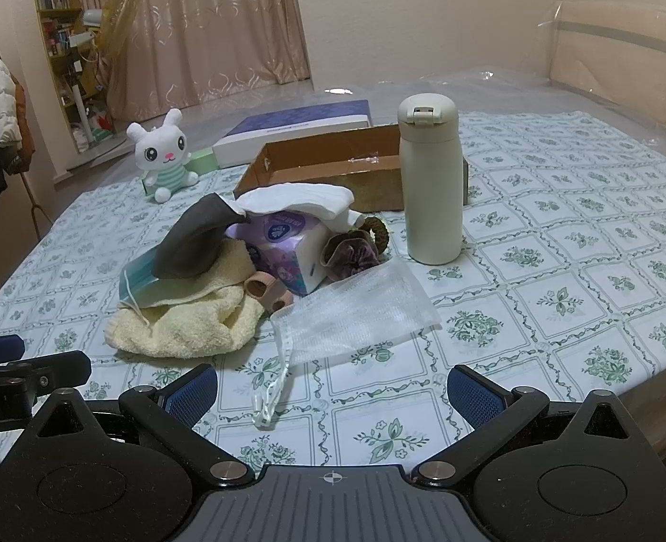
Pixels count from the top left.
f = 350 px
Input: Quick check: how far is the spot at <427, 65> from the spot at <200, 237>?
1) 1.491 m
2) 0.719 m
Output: 1)
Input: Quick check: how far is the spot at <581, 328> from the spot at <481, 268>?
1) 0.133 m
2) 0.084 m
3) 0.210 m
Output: 1)
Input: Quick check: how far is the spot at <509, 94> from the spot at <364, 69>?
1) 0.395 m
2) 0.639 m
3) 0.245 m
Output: 2)
